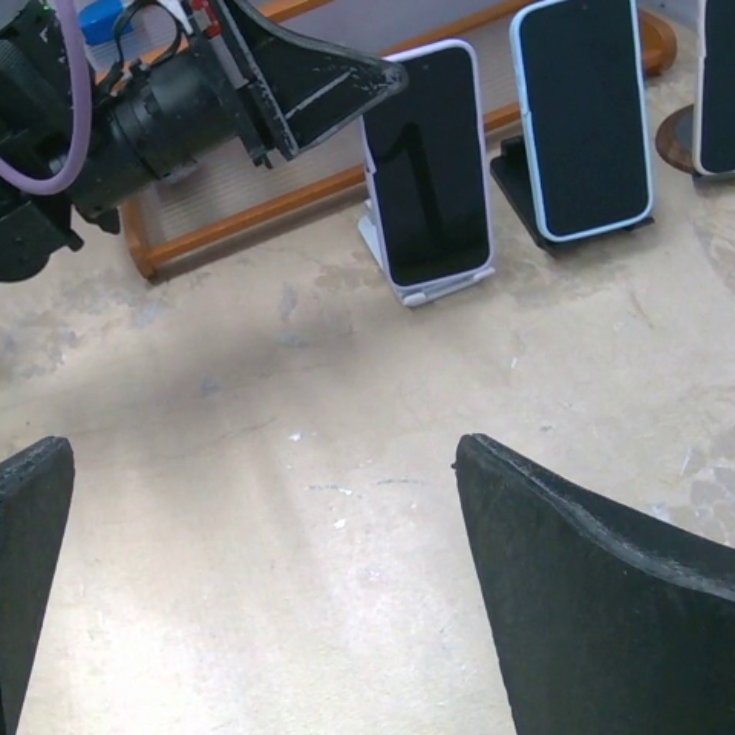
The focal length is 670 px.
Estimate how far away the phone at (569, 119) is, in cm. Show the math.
True size ≈ 7.8 cm
Edges: (523, 124), (645, 112)
Size in pixels = sqrt((645 - 523)^2 + (124 - 112)^2) = 123 px
Depth = focal length * true size / size in pixels = 670 * 7.8 / 123 = 42.5 cm
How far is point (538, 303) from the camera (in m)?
0.459
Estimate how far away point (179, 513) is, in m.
0.436
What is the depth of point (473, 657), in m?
0.336
